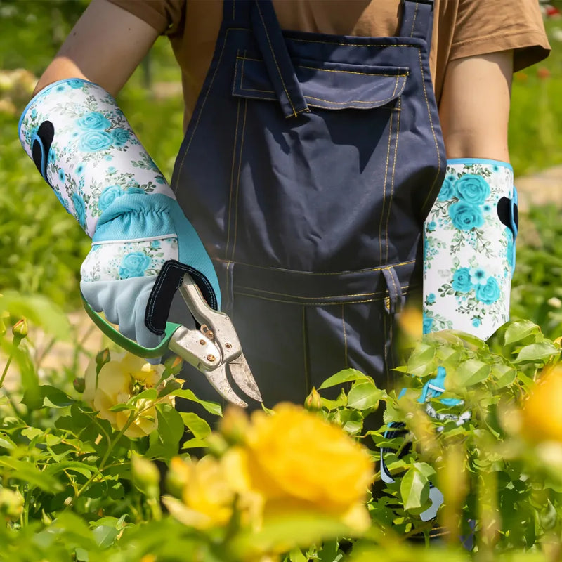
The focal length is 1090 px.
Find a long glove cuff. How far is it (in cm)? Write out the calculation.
Pixel: (470, 249)
Endpoints: (460, 329), (481, 160)
Span in the image = sqrt((481 - 460)^2 + (329 - 160)^2) = 170 px
Actual span: about 21.2 cm
Distance = focal length * actual span / span in the image = 1090 * 21.2 / 170 = 135.9 cm
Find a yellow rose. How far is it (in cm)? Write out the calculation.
Pixel: (308, 466)
Endpoints: (249, 428), (368, 515)
Span in the image = sqrt((368 - 249)^2 + (515 - 428)^2) = 147 px
Actual span: about 9.6 cm
Distance = focal length * actual span / span in the image = 1090 * 9.6 / 147 = 71.2 cm
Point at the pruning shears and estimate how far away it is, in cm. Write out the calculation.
Pixel: (197, 345)
Endpoints: (82, 298), (259, 391)
Span in the image = sqrt((259 - 82)^2 + (391 - 298)^2) = 200 px
Actual span: about 21.0 cm
Distance = focal length * actual span / span in the image = 1090 * 21.0 / 200 = 114.5 cm
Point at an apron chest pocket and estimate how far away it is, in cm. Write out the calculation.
Pixel: (324, 83)
Endpoints: (234, 78), (404, 86)
Span in the image = sqrt((404 - 234)^2 + (86 - 78)^2) = 170 px
Actual span: about 20.9 cm
Distance = focal length * actual span / span in the image = 1090 * 20.9 / 170 = 134.0 cm
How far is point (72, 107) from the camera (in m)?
1.252
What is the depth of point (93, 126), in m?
1.242
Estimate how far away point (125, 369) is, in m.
1.111
